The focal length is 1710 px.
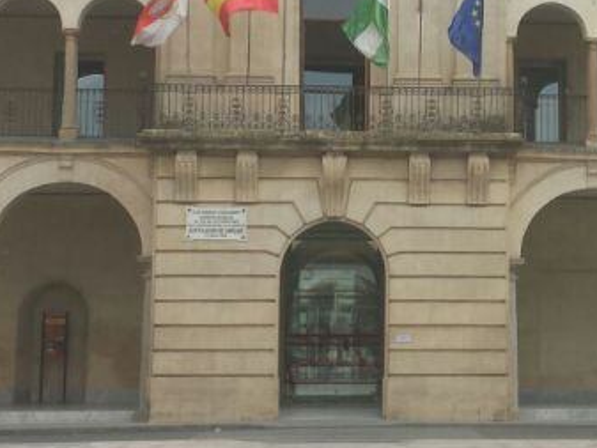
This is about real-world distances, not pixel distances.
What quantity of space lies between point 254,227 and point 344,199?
1.76 m

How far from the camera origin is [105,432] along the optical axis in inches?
1172

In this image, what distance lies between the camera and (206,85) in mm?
32442

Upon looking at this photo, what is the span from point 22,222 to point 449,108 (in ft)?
30.3

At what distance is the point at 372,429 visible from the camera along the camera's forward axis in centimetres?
2994

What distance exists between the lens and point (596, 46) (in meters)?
32.9

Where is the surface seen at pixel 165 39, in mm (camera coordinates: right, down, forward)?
(-2385, -3319, 30948)

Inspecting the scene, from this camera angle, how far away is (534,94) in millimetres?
35183

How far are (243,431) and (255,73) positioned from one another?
695 centimetres

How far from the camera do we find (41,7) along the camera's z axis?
34889mm

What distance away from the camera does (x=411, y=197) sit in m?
32.1

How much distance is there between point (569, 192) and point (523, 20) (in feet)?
13.7

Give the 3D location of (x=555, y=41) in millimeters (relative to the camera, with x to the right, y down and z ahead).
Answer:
(5329, -3785, 35145)

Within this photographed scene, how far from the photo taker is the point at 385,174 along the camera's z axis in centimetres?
3216

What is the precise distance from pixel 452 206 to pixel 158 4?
21.9ft

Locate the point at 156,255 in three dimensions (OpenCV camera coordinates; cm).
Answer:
(-260, 58, 3202)

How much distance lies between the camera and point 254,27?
107ft

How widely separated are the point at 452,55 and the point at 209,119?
4.78 meters
